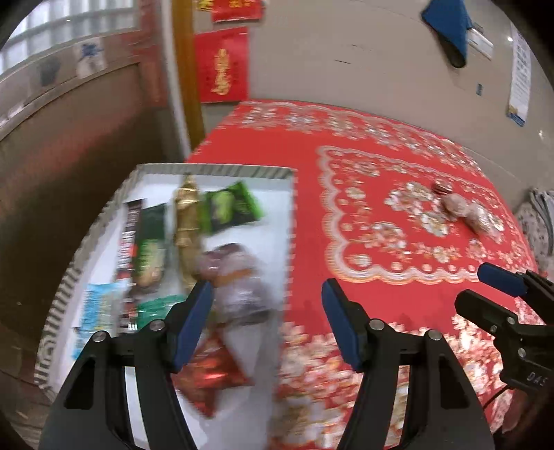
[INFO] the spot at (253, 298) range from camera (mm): 153
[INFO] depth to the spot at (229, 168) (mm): 262
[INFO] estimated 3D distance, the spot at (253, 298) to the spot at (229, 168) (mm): 173
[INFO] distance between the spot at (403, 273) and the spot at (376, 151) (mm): 288
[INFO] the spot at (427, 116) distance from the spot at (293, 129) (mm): 550
